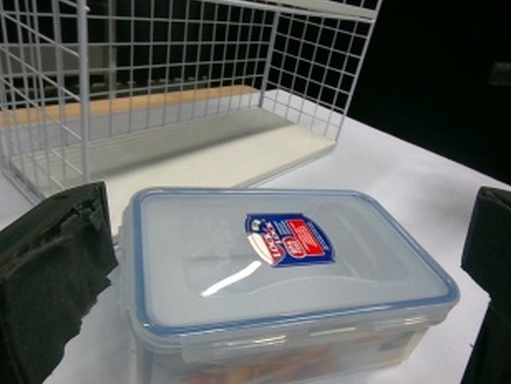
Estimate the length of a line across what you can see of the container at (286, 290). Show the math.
Real size ≈ 19.8 cm
Edges: (123, 285), (455, 285)
Size in pixels = 455 − 123 = 332 px
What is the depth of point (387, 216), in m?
0.28
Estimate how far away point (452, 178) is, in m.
0.55
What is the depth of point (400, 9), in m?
0.90
